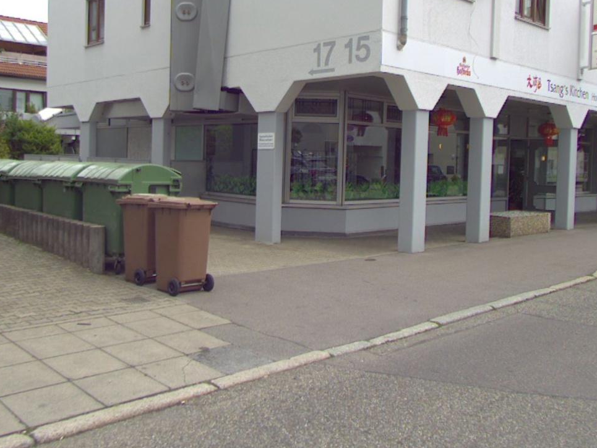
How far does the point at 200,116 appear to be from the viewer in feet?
51.0

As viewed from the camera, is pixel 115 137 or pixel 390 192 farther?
pixel 115 137

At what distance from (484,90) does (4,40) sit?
34667 millimetres

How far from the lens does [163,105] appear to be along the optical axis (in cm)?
1423

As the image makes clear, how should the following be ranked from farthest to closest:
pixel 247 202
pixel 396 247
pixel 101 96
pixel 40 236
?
pixel 101 96, pixel 247 202, pixel 396 247, pixel 40 236

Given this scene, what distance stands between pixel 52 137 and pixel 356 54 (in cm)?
2433

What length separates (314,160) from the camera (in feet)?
57.4

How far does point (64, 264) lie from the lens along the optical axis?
809 centimetres

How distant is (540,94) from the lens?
14045 mm

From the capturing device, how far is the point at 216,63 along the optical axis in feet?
40.7

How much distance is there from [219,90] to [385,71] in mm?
3711

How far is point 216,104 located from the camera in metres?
12.5

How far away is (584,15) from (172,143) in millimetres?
10739

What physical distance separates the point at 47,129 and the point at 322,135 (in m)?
17.5

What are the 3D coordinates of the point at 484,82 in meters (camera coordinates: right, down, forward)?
(3.59, -2.67, 12.32)

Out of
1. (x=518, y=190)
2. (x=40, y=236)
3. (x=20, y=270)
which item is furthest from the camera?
(x=518, y=190)

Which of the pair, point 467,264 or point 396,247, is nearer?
point 467,264

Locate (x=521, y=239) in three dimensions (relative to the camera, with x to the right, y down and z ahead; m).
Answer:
(4.42, 0.26, 13.06)

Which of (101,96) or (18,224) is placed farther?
(101,96)

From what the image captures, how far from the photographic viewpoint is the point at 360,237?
42.2 ft

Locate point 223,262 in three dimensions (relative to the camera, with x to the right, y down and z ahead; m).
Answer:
(-1.14, 0.55, 9.22)

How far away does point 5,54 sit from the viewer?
33.4 meters

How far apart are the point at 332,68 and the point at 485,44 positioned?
352cm
